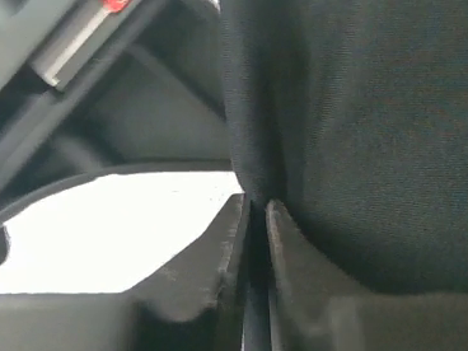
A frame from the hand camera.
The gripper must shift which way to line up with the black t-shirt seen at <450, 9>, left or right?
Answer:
right
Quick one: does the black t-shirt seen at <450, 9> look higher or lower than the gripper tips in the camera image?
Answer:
Higher
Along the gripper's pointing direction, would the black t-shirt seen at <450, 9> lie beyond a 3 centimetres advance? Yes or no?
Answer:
Yes
